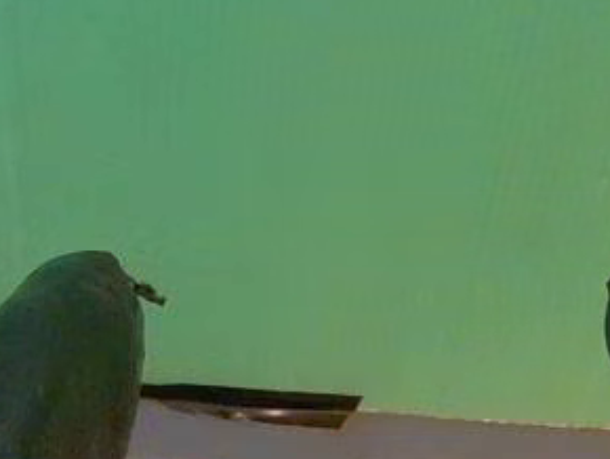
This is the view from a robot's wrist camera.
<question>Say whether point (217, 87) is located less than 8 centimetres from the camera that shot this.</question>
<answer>nope</answer>
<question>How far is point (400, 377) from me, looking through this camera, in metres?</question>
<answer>around 0.235 metres</answer>
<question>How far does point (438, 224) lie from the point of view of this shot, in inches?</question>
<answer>around 8.3 inches</answer>
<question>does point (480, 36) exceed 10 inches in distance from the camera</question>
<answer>nope</answer>
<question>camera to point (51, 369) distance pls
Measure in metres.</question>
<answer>around 0.073 metres</answer>
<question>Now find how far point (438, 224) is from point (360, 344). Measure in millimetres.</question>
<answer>around 41 millimetres</answer>
